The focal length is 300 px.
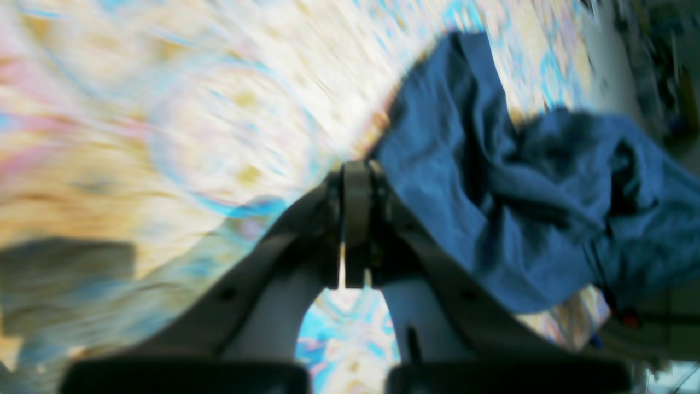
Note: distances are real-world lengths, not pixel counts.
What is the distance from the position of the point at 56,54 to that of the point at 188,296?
116mm

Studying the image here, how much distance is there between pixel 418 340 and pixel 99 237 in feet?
0.435

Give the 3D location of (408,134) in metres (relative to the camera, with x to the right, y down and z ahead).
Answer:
(0.043, -0.054, 0.244)

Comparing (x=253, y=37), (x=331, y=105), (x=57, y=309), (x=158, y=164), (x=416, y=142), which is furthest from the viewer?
(x=416, y=142)

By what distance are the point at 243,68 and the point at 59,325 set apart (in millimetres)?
144

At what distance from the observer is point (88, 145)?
123 millimetres

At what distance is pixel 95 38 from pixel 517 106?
0.413 metres

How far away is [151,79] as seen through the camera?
139 mm

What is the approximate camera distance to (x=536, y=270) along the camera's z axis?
302mm

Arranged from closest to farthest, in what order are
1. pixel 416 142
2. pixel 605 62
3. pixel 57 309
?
1. pixel 57 309
2. pixel 416 142
3. pixel 605 62

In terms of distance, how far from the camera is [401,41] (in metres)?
0.251

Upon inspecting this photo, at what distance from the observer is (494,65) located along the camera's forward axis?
13.29 inches

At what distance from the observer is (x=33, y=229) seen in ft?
0.363

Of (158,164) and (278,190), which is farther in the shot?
(278,190)

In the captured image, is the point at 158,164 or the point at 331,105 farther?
the point at 331,105

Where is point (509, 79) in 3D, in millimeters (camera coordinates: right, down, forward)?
(195, -153, 375)

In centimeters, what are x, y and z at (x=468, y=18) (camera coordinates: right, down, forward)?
(12.5, -20.0, 32.5)

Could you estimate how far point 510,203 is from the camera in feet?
1.004

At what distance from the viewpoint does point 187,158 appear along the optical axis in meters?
0.145

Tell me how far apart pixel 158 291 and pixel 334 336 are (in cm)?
10.3

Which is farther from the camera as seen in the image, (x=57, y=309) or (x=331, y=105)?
(x=331, y=105)

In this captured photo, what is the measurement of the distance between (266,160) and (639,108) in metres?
1.234

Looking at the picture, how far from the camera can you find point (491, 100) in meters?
0.320
